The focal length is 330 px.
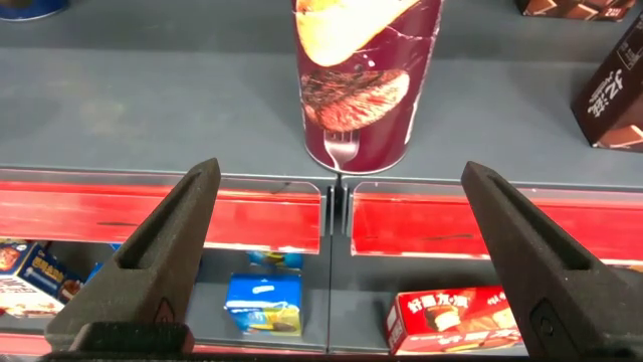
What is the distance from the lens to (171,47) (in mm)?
284

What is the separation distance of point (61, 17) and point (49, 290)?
323mm

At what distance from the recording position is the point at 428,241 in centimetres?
20.9

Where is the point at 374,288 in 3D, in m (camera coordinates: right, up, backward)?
(0.090, -0.180, -0.551)

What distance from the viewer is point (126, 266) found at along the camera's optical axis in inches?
3.08

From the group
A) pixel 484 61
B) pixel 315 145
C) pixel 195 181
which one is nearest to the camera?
pixel 195 181

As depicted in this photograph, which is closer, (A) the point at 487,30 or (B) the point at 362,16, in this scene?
(B) the point at 362,16

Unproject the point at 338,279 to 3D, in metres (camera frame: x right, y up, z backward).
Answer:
(0.030, -0.167, -0.559)

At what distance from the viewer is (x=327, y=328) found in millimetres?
517

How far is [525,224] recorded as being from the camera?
0.092 m

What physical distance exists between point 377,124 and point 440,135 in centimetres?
7.2

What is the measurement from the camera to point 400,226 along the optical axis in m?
0.207

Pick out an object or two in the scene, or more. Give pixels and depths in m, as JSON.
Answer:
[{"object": "red rail", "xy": [250, 216], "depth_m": 0.212}]

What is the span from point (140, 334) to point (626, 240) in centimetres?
26.9

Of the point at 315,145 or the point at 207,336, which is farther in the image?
the point at 207,336

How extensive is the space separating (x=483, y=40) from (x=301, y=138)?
0.645 ft

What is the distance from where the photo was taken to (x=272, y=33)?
11.79 inches

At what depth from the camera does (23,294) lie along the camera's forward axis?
1.326 feet
